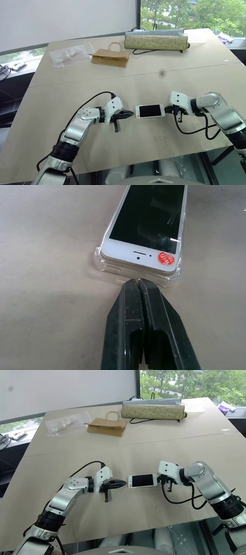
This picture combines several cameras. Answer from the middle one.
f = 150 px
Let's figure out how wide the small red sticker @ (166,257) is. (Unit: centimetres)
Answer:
About 1.2 cm
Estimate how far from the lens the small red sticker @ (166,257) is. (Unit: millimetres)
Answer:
About 106 mm
